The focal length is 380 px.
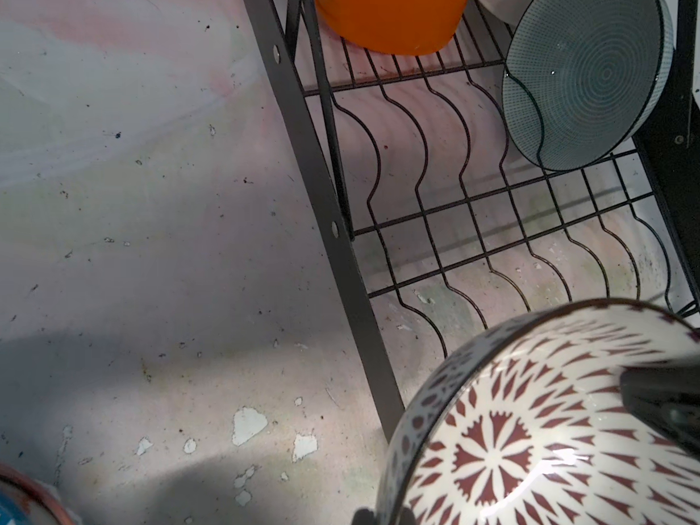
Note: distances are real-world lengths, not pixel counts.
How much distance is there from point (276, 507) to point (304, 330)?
96 millimetres

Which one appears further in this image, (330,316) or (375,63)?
(375,63)

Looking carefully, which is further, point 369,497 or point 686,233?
point 686,233

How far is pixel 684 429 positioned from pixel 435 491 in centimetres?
7.4

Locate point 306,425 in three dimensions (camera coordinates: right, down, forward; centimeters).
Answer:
(-2.5, 9.3, 22.8)

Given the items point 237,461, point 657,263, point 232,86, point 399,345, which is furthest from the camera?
point 657,263

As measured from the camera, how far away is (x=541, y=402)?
12.6 centimetres

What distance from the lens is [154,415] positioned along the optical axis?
216 mm

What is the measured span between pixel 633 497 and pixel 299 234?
8.26 inches

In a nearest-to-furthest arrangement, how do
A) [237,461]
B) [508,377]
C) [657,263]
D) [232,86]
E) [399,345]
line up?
[508,377] < [237,461] < [399,345] < [232,86] < [657,263]

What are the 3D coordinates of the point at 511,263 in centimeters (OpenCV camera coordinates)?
(11.9, 0.2, 27.0)

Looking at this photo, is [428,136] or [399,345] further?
[428,136]

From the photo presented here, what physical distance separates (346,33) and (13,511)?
0.277 m

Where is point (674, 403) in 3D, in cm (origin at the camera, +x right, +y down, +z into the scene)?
(9.3, 3.8, 9.8)

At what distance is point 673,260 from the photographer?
312mm

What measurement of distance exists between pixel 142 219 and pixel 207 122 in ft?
0.233

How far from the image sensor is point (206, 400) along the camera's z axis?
222mm

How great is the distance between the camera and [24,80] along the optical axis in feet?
0.813

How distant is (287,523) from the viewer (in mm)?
213

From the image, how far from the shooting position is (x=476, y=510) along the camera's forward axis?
123 millimetres

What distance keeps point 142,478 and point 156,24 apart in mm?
259

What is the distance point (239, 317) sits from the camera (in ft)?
0.776

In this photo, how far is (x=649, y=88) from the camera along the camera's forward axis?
221 mm
